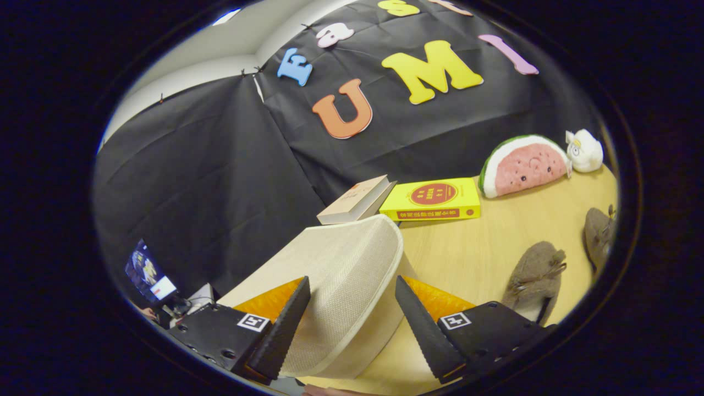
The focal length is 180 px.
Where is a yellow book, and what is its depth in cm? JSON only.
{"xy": [431, 199], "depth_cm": 44.7}
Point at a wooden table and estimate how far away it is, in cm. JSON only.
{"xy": [473, 242], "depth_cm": 29.6}
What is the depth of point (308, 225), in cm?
105.6
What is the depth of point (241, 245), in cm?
82.0
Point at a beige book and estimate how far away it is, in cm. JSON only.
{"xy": [357, 199], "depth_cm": 55.5}
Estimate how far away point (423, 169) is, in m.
0.749
